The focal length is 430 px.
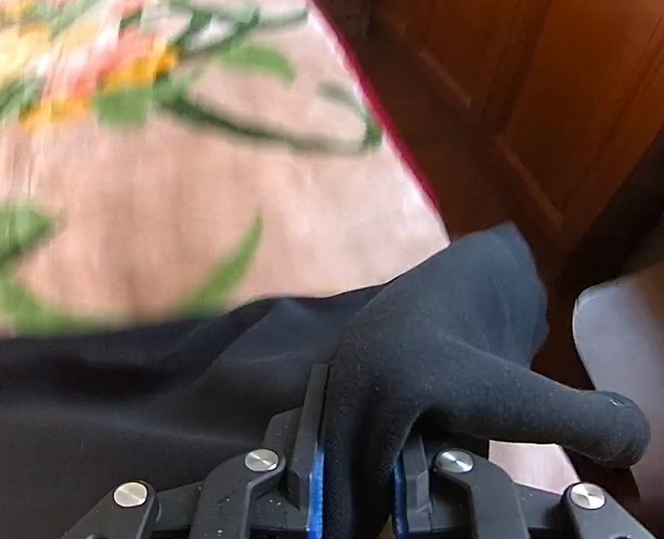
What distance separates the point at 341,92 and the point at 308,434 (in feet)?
1.359

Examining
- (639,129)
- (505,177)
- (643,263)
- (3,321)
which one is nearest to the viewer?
(3,321)

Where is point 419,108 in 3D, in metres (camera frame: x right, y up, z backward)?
(0.250, 0.473, -1.175)

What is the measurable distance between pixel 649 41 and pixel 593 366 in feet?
1.644

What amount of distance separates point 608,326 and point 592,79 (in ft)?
1.618

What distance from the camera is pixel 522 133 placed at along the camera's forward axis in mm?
828

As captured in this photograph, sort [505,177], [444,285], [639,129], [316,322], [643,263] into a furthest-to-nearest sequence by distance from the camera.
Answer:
[505,177] > [643,263] > [639,129] > [316,322] > [444,285]

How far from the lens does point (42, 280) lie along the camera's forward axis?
0.286 m

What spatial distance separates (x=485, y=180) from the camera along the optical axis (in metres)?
1.023

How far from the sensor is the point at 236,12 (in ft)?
1.579

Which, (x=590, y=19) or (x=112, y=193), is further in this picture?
(x=590, y=19)

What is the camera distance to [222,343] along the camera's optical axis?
0.749ft

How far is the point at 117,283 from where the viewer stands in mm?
291

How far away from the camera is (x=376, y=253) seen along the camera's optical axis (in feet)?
1.069

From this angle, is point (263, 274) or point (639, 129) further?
point (639, 129)

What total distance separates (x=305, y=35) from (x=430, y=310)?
47.2 centimetres

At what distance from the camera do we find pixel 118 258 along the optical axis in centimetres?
30.2

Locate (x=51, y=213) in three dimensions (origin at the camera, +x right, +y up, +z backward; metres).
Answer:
(-0.249, 0.050, -0.318)

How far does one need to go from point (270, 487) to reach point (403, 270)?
26.0 centimetres

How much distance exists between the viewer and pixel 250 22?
47.0 cm

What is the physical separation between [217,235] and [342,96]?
22.0cm

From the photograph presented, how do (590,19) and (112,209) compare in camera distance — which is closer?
(112,209)

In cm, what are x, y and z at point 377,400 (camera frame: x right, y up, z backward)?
(1.0, -3.0, -9.5)
